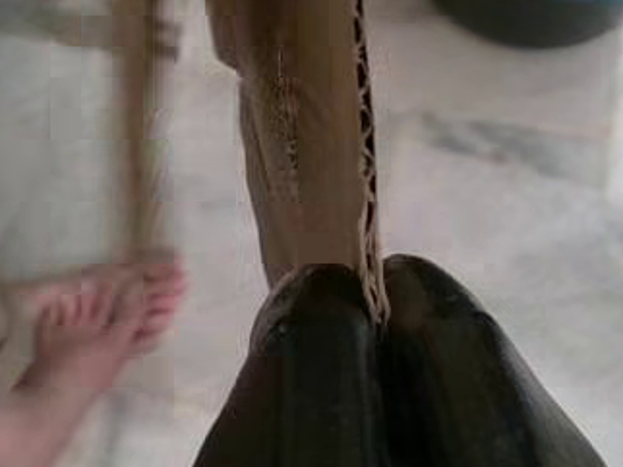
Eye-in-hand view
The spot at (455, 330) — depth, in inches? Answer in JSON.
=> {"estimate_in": 2.9}
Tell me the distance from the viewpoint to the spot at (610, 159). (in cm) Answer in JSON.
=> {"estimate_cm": 72.7}
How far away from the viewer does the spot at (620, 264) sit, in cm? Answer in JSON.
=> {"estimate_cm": 70.1}
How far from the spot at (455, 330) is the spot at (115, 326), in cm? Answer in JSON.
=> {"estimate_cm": 64.0}
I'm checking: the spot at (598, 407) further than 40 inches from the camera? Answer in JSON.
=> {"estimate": false}
